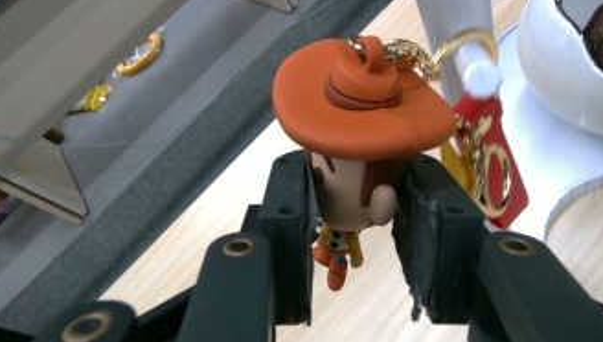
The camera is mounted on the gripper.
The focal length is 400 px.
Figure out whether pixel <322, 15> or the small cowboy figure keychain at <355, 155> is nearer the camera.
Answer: The small cowboy figure keychain at <355, 155>.
